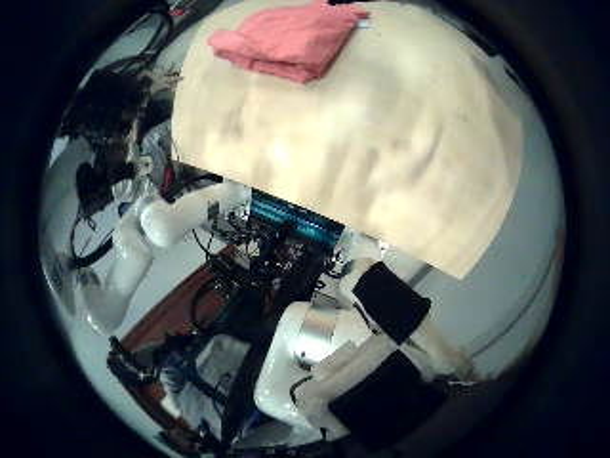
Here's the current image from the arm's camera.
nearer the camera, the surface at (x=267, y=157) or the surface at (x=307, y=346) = The surface at (x=307, y=346)
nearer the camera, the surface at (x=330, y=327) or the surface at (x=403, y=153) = The surface at (x=330, y=327)
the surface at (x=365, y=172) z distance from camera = 276 millimeters
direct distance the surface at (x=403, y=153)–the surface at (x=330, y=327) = 328 millimeters
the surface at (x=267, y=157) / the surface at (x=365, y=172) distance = 238 millimeters
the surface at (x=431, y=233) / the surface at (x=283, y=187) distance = 390 millimeters
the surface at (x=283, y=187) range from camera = 366 millimeters
